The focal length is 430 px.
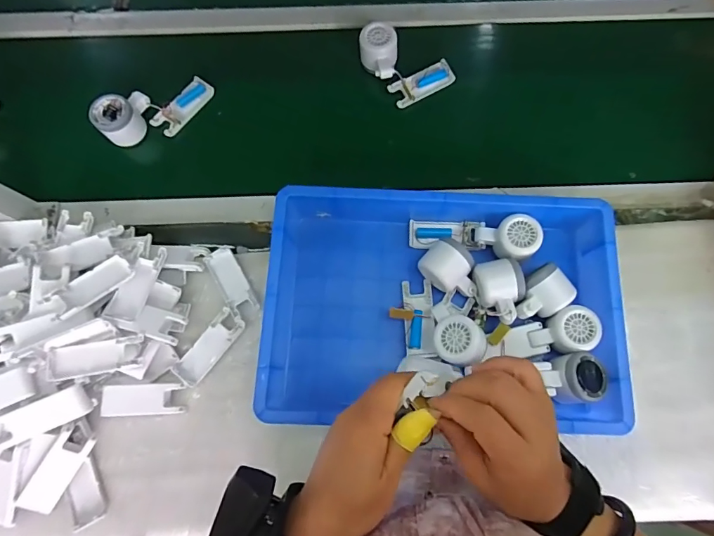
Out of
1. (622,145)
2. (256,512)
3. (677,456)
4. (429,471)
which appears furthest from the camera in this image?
(622,145)

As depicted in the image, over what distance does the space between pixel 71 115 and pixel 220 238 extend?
1.117ft

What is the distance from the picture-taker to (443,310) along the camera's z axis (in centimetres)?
54.1

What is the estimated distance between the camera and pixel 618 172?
24.96 inches

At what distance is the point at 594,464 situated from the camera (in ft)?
1.673

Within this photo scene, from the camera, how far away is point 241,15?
0.753 meters

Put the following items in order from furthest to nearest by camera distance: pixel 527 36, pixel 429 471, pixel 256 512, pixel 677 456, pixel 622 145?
pixel 527 36 → pixel 622 145 → pixel 677 456 → pixel 429 471 → pixel 256 512

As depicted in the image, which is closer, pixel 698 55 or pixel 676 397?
pixel 676 397

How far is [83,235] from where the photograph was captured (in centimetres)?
61.9

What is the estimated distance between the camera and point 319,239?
1.991ft

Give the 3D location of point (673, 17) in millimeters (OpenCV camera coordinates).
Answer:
(539, -424, 688)

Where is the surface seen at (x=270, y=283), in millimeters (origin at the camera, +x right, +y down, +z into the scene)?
(-102, 19, 522)

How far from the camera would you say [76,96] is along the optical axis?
720mm

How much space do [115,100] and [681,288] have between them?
2.806 ft

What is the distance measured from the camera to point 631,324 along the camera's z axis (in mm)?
570

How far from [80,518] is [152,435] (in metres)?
0.113

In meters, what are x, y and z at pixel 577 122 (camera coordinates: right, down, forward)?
(0.366, -0.241, 0.683)

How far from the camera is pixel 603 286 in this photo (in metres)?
0.517

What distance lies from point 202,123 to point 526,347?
0.597m

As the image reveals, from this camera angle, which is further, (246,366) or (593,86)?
(593,86)

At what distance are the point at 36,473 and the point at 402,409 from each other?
1.619 ft

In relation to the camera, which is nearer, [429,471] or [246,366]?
[429,471]

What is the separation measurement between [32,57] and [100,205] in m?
0.297
